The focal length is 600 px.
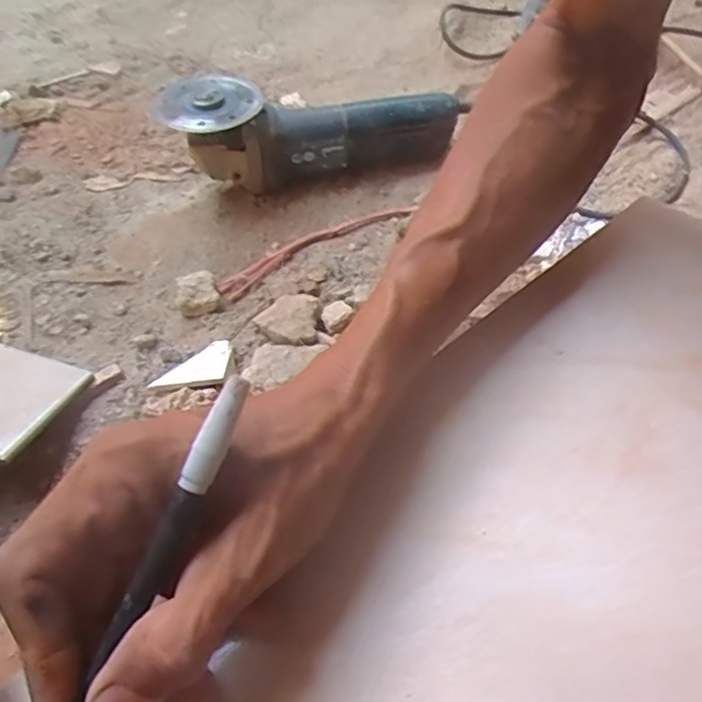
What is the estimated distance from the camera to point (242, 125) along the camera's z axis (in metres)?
0.535

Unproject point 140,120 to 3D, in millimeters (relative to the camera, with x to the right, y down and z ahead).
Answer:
(-246, -270, 704)

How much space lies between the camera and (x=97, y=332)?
0.503 metres

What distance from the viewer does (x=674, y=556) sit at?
254mm

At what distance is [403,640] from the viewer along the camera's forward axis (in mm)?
236

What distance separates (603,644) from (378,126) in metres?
0.491

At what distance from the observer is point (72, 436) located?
1.425 ft

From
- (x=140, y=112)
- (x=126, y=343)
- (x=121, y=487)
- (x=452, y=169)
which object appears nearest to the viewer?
(x=121, y=487)

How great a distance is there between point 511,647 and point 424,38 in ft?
2.442

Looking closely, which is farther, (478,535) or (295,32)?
(295,32)

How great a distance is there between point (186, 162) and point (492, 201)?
0.456m

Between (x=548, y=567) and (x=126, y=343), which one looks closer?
(x=548, y=567)

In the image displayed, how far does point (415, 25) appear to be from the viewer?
2.602ft

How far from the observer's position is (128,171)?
0.642 m

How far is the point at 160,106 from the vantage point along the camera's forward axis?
0.531 metres

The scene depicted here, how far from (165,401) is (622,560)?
310mm

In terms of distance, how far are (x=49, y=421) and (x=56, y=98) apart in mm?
511

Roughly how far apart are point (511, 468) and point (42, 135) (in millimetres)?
687

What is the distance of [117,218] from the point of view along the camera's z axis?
0.587 meters

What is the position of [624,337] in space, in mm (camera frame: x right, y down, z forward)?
(152, -8, 335)

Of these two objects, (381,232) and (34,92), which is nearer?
(381,232)

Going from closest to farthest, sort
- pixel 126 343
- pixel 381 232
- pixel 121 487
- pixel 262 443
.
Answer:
pixel 121 487 < pixel 262 443 < pixel 126 343 < pixel 381 232

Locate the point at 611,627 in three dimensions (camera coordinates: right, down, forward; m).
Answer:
(0.102, 0.108, 0.236)
